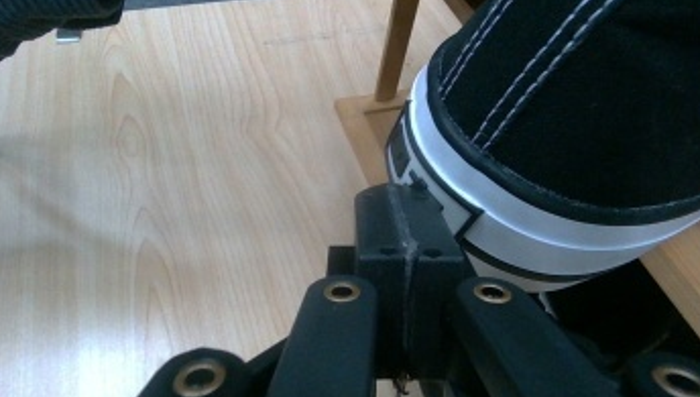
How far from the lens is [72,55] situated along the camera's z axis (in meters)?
0.412

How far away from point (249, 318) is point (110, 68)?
279mm

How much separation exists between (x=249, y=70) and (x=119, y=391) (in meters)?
0.296

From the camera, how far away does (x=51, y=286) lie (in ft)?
0.950

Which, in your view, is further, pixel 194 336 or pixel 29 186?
pixel 29 186

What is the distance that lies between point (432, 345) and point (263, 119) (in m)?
0.343

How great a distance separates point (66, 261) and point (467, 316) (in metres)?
0.316

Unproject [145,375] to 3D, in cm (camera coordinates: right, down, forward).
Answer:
(-12.5, 10.8, 26.7)

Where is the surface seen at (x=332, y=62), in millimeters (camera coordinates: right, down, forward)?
(-18, -139, 451)

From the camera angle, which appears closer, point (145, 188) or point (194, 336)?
point (194, 336)

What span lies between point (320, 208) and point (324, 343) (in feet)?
0.947

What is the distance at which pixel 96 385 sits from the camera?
260 mm

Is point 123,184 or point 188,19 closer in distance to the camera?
point 123,184

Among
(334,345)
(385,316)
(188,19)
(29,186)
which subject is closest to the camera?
(334,345)

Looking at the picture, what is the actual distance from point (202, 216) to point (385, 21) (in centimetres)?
31.0

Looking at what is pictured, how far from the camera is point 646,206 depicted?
117mm

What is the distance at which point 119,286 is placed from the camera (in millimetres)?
296

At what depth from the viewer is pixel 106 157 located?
353 millimetres

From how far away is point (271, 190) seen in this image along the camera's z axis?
355 millimetres

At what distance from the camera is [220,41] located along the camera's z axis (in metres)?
0.449

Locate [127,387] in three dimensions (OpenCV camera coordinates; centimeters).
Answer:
(-13.4, 11.4, 26.1)

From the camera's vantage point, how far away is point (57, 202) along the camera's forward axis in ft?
1.066

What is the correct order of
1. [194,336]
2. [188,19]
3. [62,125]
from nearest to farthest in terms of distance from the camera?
[194,336]
[62,125]
[188,19]
